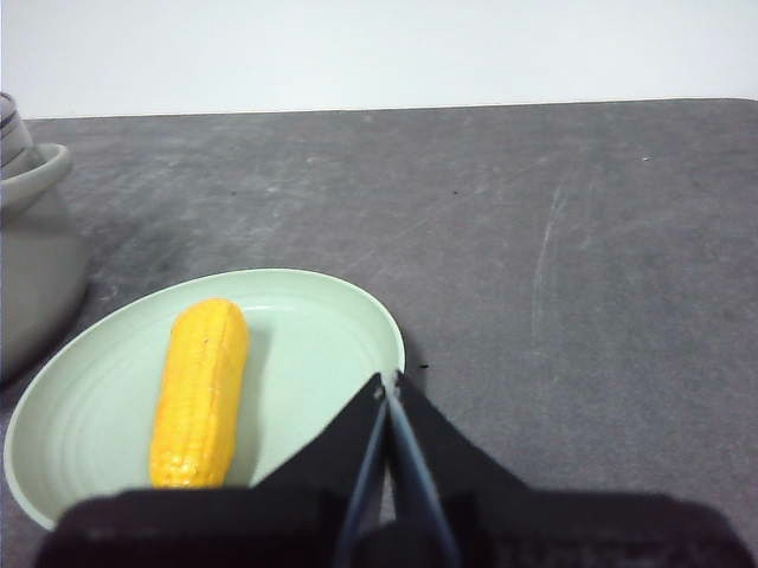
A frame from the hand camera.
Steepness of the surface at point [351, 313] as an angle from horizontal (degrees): 43 degrees
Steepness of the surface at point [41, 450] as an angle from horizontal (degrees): 47 degrees
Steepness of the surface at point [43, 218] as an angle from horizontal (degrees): 79 degrees
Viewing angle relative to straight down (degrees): 56 degrees
